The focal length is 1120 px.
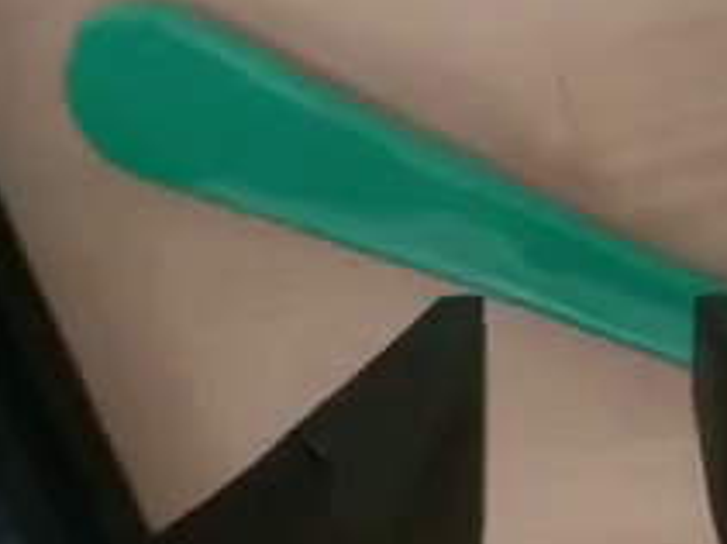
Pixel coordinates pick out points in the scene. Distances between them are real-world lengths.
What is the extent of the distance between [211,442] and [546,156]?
67 millimetres

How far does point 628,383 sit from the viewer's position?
0.13 meters

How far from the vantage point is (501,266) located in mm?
129

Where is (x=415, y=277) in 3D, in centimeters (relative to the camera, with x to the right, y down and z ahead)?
(0.7, 0.0, 13.7)

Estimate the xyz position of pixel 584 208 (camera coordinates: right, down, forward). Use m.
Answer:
(0.025, -0.007, 0.125)

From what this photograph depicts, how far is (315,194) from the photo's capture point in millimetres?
134

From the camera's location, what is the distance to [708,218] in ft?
0.39

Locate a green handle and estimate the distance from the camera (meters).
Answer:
(370, 180), 0.130 meters

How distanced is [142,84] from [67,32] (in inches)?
0.49

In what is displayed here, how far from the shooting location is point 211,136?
0.447 ft

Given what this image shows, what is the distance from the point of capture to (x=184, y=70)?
133mm

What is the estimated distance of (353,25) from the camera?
12.5cm

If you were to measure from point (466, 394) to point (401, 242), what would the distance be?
4.4 cm

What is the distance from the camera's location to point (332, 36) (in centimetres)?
12.7

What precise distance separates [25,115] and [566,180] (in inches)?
2.80

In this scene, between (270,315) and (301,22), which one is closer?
(301,22)
